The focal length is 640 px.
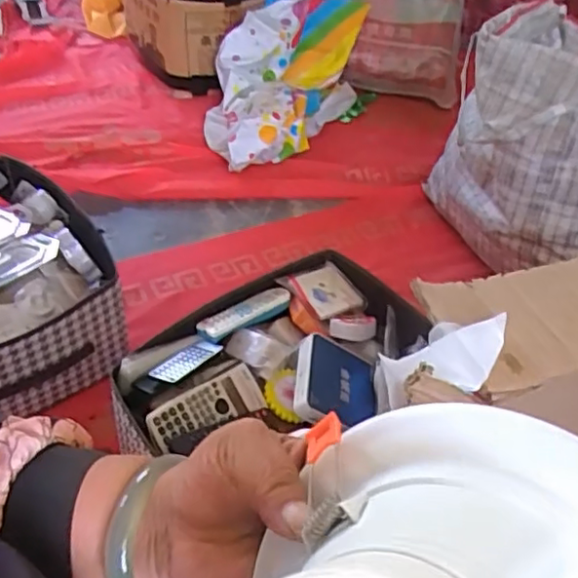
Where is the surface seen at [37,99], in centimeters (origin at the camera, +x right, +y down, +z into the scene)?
(-70.8, -53.4, 180.1)

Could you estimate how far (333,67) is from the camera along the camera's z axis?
1674 millimetres

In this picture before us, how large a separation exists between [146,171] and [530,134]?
34.86 inches

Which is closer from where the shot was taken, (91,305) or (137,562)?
(137,562)

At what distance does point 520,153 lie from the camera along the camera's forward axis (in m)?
1.002

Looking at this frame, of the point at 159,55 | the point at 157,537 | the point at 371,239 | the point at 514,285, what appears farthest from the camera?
the point at 159,55

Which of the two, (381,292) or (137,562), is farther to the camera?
(381,292)

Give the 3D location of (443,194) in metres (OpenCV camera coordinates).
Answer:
(0.325, -0.199, 1.330)

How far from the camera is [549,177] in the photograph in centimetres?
100.3

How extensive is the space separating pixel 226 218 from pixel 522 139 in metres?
0.654

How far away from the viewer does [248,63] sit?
5.490ft

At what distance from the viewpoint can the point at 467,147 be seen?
3.801 feet

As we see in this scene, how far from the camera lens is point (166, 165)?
4.987 ft

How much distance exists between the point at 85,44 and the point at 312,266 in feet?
4.735

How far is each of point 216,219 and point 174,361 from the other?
0.599 metres

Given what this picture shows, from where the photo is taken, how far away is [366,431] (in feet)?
0.845

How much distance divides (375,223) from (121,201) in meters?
0.569

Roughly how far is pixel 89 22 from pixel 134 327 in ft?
4.929

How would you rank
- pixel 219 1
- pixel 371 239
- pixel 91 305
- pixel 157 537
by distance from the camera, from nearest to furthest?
1. pixel 157 537
2. pixel 91 305
3. pixel 371 239
4. pixel 219 1

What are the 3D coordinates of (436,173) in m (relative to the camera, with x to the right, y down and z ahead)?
(0.331, -0.259, 1.425)

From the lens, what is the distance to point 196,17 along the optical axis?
65.44 inches

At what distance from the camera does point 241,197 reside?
1460mm

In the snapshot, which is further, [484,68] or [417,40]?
[417,40]
